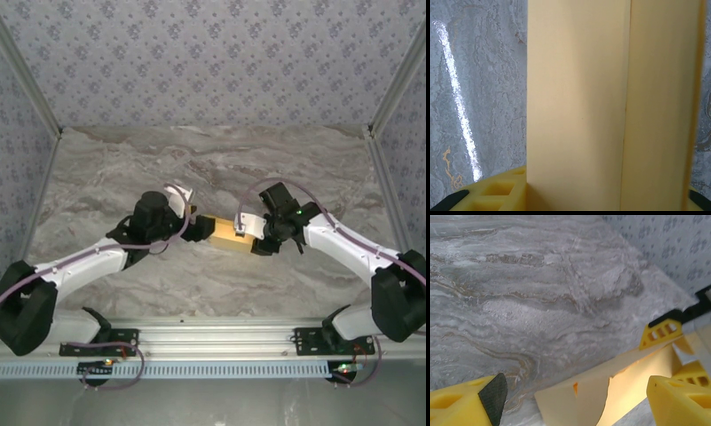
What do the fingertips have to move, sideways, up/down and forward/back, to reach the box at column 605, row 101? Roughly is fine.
right by 0.01 m / up by 0.05 m / back by 0.02 m
